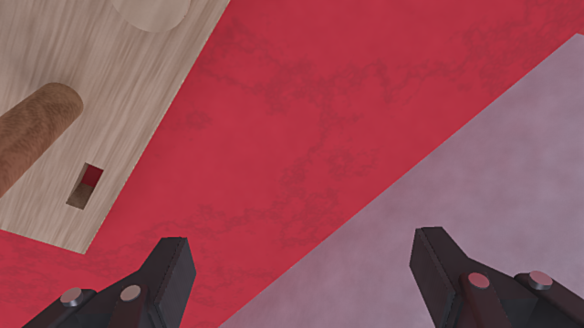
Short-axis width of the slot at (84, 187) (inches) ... 0.4
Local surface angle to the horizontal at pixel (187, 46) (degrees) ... 0
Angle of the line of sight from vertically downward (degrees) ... 36
